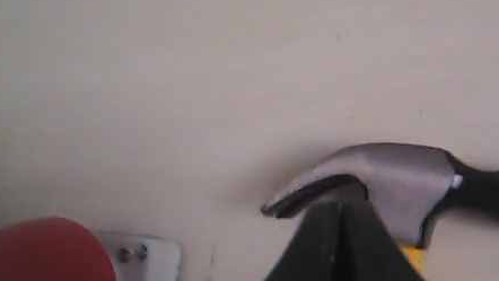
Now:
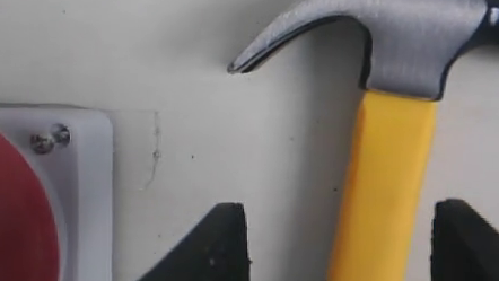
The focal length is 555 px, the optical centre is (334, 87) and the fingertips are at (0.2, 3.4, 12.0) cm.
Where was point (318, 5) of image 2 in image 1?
[331, 166]
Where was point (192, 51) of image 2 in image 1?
[241, 201]
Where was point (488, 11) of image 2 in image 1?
[453, 177]
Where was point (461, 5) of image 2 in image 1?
[436, 172]
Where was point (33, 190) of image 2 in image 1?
out of view
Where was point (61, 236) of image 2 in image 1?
out of view
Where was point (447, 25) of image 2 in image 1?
[425, 186]
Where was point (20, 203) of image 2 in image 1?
out of view
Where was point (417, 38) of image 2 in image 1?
[402, 196]
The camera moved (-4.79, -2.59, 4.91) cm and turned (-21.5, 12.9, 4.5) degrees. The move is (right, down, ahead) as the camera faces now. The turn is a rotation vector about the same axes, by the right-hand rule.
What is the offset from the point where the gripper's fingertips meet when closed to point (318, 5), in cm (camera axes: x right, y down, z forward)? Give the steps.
In image 1: (331, 166)
Lens distortion: small
Corrected for the turn = (331, 166) rotated by (21.5, -12.9, -4.5) degrees = (199, -41)
Shift in x = 199 - 318 = -119 px
Pixels from centre = 199 - 334 = -135 px
Depth = (focal length × move right - pixels from centre × move ahead) / shift = (555 × (-4.79) - (-135) × 4.91) / (-119) = (-2658.45 - (-662.85)) / (-119) = -1995.6 / (-119) = 16.8 cm
Right of the camera = (x - centre x) × depth / focal length = (318 - 334) × 16.8 / 555 = -0.5 cm
Down from the camera = (y - centre y) × depth / focal length = (5 - 87) × 16.8 / 555 = -2.5 cm
From the fingertips = (right, down, depth) - fingertips = (-0.5, -2.5, 16.8) - (0.2, 3.4, 12.0) = (-0.7, -5.9, 4.8) cm
If I closed now, would that point be between the fingertips? no
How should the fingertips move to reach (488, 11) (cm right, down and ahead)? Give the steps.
In image 1: (453, 177)
Lens distortion: small
Corrected for the turn = (453, 177) rotated by (21.5, -12.9, -4.5) degrees = (324, -39)
Shift in x = 324 - 488 = -164 px
Pixels from centre = 324 - 334 = -10 px
Depth = (focal length × move right - pixels from centre × move ahead) / shift = (555 × (-4.79) - (-10) × 4.91) / (-164) = (-2658.45 - (-49.1)) / (-164) = -2609.35 / (-164) = 15.9 cm
Right of the camera = (x - centre x) × depth / focal length = (488 - 334) × 15.9 / 555 = 4.4 cm
Down from the camera = (y - centre y) × depth / focal length = (11 - 87) × 15.9 / 555 = -2.2 cm
From the fingertips = (right, down, depth) - fingertips = (4.4, -2.2, 15.9) - (0.2, 3.4, 12.0) = (4.2, -5.6, 3.9) cm
If I closed now, would that point be between the fingertips? no
